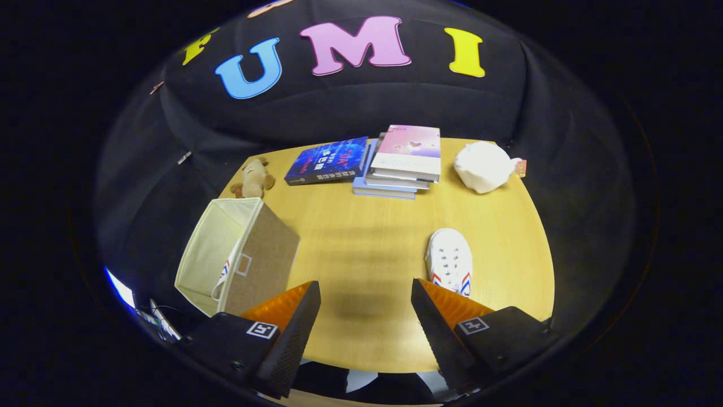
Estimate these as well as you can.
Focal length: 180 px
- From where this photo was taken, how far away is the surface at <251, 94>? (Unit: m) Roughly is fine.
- Somewhere near 0.53 meters.
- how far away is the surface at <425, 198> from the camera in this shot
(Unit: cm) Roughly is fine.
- About 46 centimeters.
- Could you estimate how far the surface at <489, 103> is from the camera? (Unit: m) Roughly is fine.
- I'd estimate 0.51 meters.
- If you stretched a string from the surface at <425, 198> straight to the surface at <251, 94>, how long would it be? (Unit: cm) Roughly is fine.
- roughly 86 centimeters
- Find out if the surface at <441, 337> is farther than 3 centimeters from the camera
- yes
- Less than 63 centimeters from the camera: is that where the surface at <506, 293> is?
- yes
